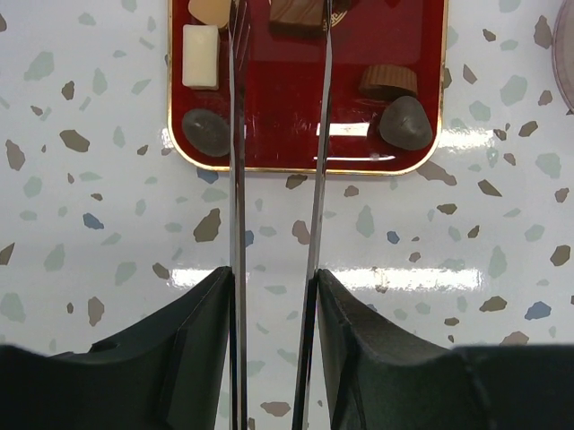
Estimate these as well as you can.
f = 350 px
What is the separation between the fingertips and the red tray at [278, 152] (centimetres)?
~10.8 centimetres
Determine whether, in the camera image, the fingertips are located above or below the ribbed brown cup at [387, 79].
Below
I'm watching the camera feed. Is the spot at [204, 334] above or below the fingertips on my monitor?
Below
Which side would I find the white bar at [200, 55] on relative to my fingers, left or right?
Left
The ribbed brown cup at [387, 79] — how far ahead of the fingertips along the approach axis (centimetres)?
~11.7 centimetres
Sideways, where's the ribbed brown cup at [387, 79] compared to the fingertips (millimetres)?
65 millimetres to the right
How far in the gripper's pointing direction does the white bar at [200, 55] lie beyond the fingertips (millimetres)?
~133 millimetres
